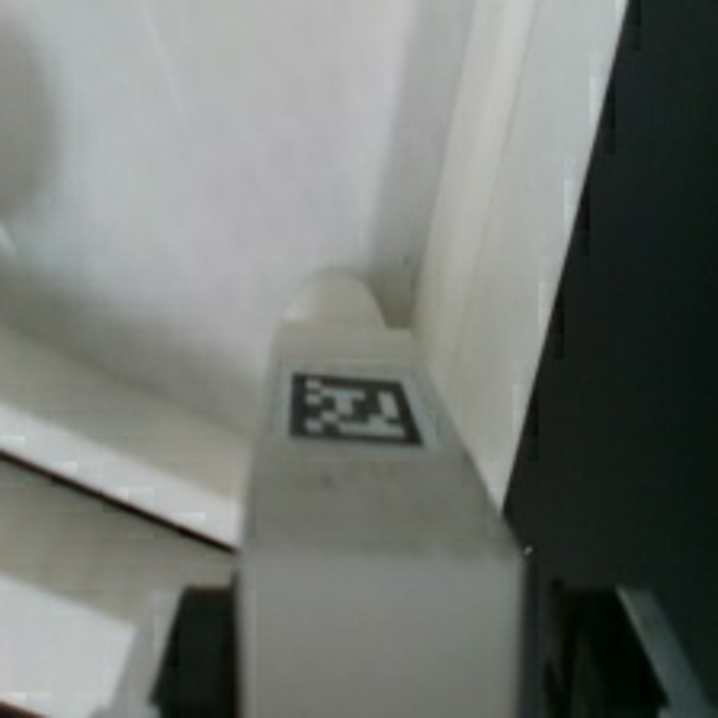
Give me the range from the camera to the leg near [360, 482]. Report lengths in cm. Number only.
7.2

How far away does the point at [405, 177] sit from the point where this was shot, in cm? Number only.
13.9

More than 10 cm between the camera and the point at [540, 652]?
Yes.

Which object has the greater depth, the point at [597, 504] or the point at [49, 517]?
point at [597, 504]

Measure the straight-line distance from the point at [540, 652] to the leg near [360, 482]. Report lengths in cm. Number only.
12.8

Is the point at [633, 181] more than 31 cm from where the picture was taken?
No.

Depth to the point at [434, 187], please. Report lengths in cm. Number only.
14.0

